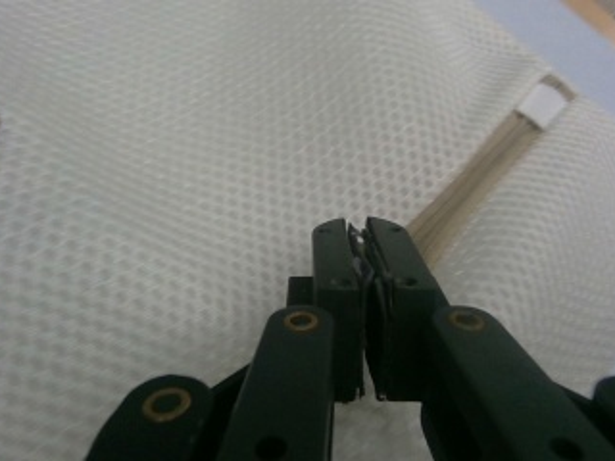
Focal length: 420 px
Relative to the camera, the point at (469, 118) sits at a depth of 6.0 inches.
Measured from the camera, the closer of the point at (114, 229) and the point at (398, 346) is the point at (398, 346).
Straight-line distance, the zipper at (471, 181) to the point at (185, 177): 3.6 inches.
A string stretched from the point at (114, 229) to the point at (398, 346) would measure 3.2 inches.
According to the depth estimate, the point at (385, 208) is 4.7 inches from the camera.
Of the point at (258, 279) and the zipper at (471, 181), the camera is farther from the zipper at (471, 181).
